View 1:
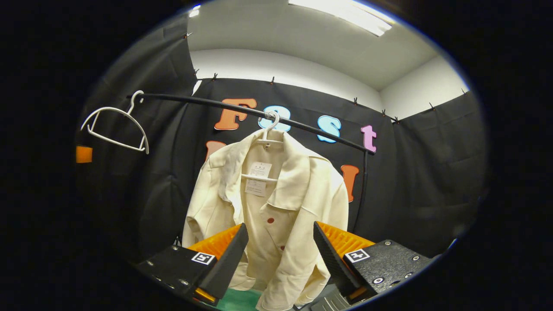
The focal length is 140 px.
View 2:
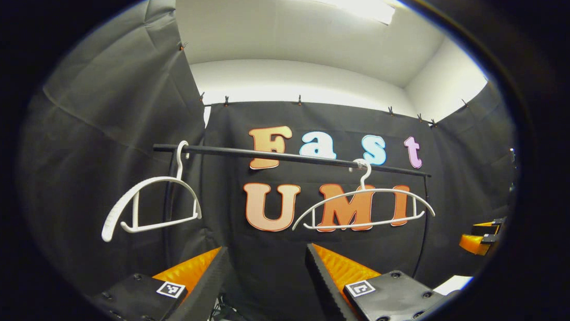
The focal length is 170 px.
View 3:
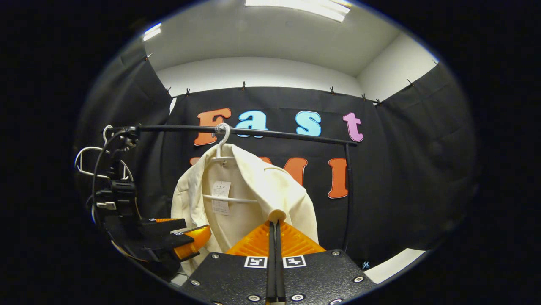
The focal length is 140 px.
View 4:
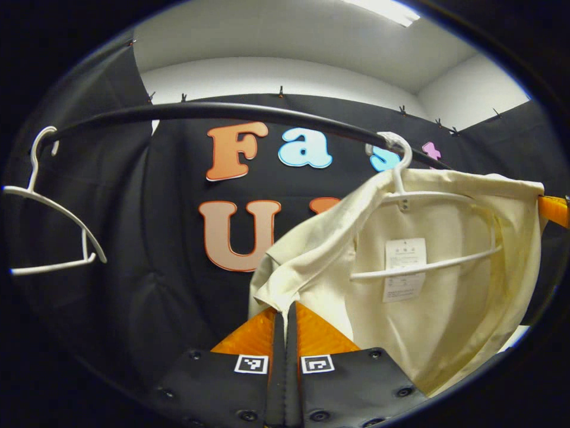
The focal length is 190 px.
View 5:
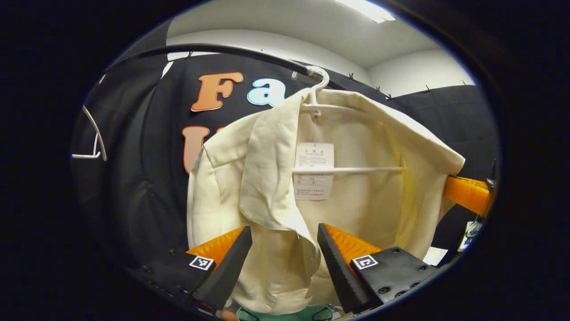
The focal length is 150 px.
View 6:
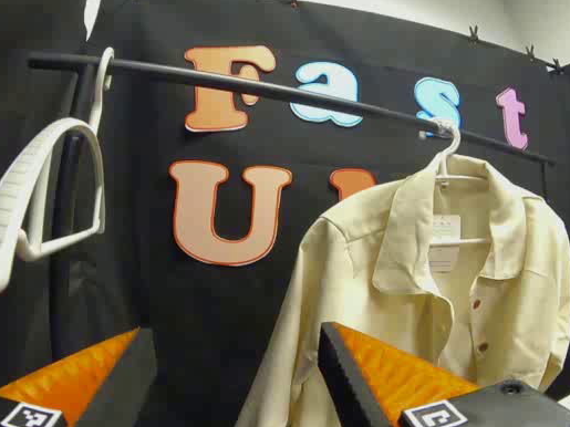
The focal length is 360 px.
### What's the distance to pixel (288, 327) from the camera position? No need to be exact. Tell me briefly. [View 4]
Its depth is about 4 inches.

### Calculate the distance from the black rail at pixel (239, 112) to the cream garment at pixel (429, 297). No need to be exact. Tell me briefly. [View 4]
Around 13 inches.

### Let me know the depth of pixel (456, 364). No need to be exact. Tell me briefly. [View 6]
Approximately 17 inches.

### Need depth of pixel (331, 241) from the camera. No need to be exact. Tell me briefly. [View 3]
About 30 inches.

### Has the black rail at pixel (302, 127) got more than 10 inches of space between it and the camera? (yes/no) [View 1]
Yes.

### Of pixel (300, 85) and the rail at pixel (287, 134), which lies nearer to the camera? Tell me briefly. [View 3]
Closer: the rail at pixel (287, 134)

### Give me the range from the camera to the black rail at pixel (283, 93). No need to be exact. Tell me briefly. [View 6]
I'd estimate 14 inches.

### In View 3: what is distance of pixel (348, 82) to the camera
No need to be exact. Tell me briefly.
About 79 inches.

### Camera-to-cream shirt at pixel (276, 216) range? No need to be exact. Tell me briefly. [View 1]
It's 12 inches away.

